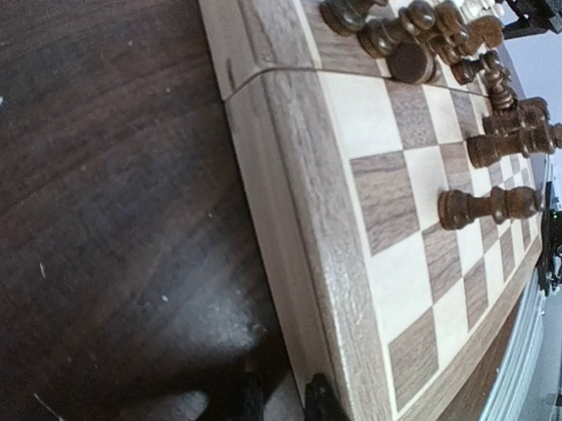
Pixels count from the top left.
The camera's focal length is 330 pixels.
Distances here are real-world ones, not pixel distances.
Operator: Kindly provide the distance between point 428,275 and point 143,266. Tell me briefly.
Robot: I'd say 98mm.
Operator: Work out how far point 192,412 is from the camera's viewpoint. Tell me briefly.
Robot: The camera is 82mm from point 192,412.
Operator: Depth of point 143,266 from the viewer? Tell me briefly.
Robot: It's 82mm away.
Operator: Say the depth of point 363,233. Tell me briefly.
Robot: Approximately 95mm.
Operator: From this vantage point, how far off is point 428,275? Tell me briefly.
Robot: It's 114mm away.
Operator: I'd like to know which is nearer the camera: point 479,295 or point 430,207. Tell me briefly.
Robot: Point 430,207 is closer to the camera.
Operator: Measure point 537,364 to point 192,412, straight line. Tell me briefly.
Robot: approx 450mm
